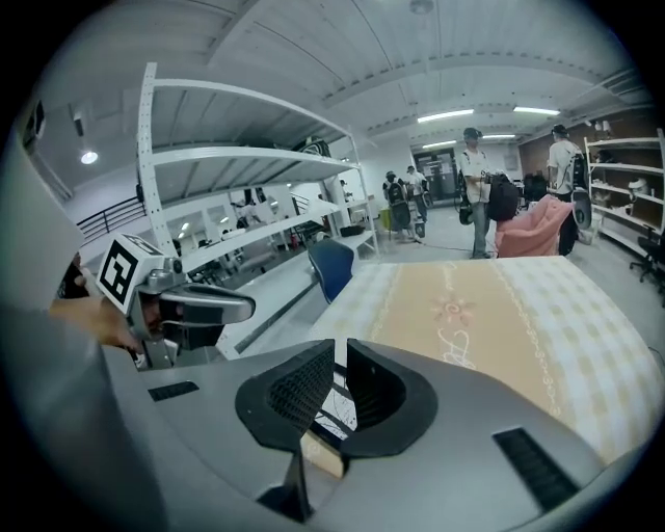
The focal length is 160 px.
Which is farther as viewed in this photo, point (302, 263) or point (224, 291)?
point (302, 263)

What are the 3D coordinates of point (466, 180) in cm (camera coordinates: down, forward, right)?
(-101.6, 144.5, 155.2)

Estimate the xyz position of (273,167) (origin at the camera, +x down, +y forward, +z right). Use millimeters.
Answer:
(-734, 1036, -484)

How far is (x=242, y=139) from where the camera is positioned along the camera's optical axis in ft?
3.437

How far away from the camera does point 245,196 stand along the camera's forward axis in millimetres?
1216

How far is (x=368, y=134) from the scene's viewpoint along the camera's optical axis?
3561mm

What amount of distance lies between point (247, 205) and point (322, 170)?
2.756 ft

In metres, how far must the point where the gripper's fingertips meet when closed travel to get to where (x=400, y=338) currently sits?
0.245

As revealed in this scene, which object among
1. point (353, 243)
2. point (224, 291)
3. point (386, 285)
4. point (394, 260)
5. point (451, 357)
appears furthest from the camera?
point (394, 260)

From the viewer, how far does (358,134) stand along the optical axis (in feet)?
11.880

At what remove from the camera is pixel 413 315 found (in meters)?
0.333

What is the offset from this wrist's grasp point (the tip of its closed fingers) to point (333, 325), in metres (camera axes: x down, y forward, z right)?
(0.101, 0.271, -0.004)

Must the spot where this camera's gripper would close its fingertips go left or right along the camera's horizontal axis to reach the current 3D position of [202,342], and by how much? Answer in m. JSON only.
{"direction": "left", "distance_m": 0.159}

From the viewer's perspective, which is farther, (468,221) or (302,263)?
(468,221)

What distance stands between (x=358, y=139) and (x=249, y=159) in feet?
13.912

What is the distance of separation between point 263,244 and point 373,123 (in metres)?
3.966

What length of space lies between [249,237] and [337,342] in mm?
614

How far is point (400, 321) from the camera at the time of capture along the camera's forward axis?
0.329 m

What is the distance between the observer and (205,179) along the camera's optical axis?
2.328 ft

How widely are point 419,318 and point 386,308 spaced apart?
8.9 centimetres

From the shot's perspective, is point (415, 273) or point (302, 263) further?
point (302, 263)

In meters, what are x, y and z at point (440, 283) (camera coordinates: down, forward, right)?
(0.055, 0.407, 0.297)

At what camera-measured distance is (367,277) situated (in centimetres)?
56.2

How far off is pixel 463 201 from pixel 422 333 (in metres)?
2.294

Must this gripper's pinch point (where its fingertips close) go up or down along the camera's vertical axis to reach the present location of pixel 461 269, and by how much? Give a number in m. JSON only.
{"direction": "up", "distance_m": 0.036}

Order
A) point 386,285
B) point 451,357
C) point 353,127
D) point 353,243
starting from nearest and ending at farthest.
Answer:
point 451,357, point 386,285, point 353,243, point 353,127

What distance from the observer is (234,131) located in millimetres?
881
